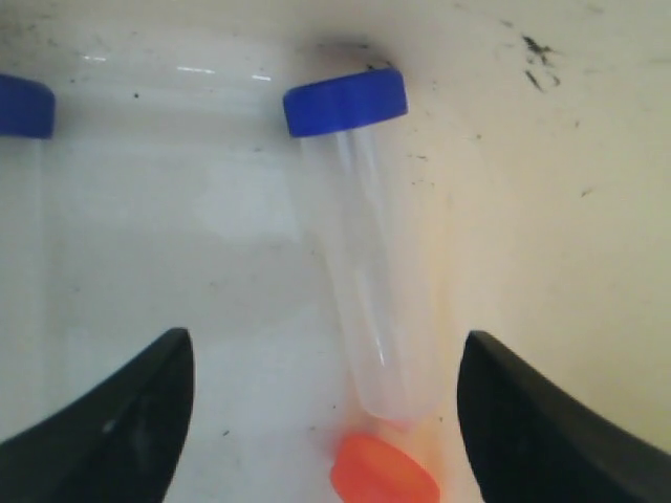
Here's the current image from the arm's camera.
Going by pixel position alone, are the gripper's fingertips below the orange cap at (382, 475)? No
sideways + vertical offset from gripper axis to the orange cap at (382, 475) 1.6 centimetres to the right, 5.3 centimetres down
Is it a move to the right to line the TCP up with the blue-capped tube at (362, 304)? Yes
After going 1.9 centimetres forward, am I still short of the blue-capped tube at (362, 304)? Yes
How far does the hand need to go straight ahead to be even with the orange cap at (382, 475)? 2.1 centimetres
